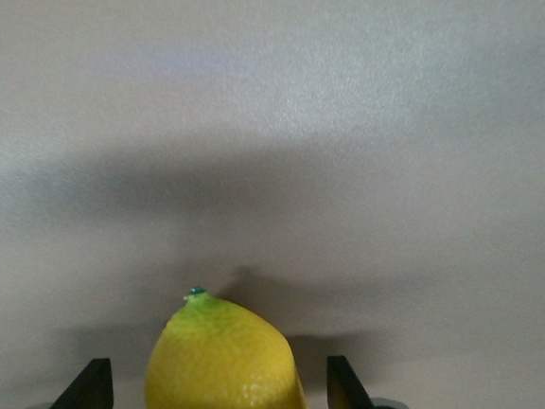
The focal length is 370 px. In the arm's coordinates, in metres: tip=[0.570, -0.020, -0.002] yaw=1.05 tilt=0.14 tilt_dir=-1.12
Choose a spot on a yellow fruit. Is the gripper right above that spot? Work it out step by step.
Yellow fruit: at (224, 392)
Spot straight below the gripper: (220, 362)
Gap right in the image ≈ 0.008 m
Gap up in the image ≈ 0.018 m (measured parallel to the ground, though from here the point appears below the landing spot)
Image right, in the arm's axes = (cos(yaw), sin(yaw)) = (cos(1.05), sin(1.05)) = (0.498, 0.867)
Image up, in the arm's axes = (-sin(yaw), cos(yaw)) = (-0.867, 0.498)
Move = gap right * image right + gap up * image up = 0.008 * (0.498, 0.867) + 0.018 * (-0.867, 0.498) = (-0.012, 0.016) m
New position = tip + move = (0.570, -0.020) + (-0.012, 0.016) = (0.558, -0.004) m
Length of the move = sqrt((-0.012)^2 + 0.016^2) = 0.02000 m
Lined up (within 0.02 m)? 0.02000 >= 0.02, so no
